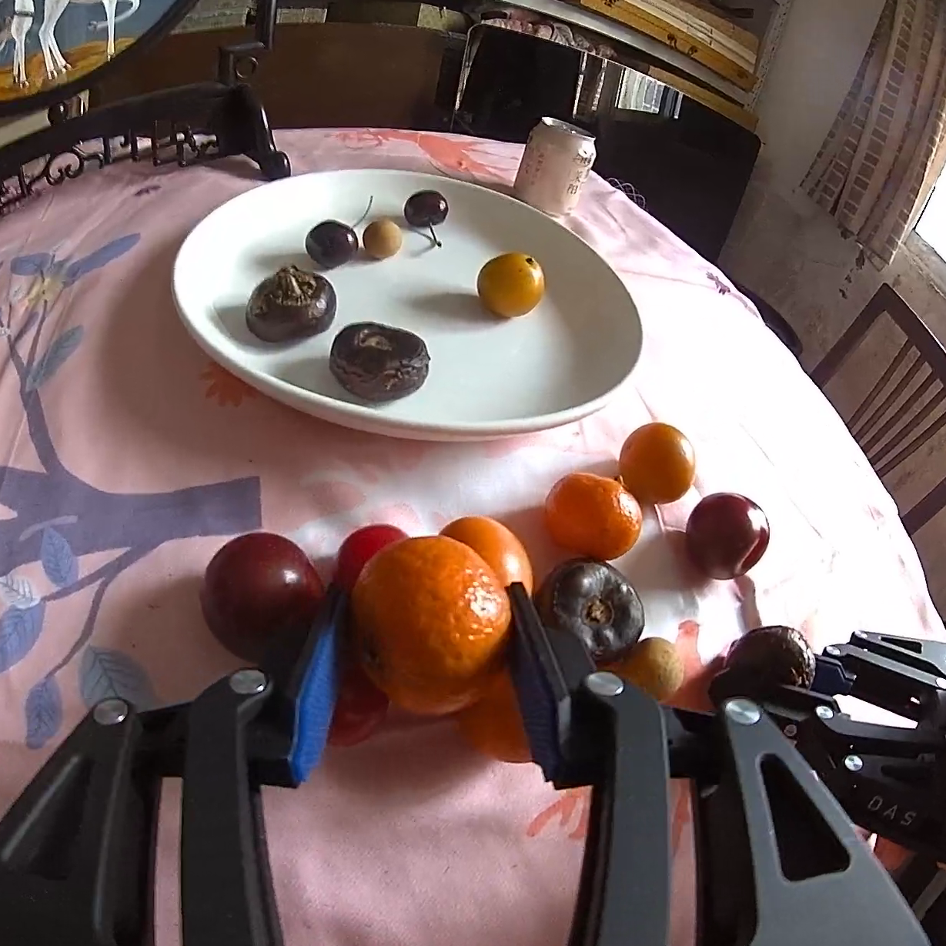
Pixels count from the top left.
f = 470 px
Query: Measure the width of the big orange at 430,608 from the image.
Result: 4 cm.
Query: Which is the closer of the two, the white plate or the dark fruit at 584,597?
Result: The dark fruit.
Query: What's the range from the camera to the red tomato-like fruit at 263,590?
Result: 12 cm.
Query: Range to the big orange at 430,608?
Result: 10 cm.
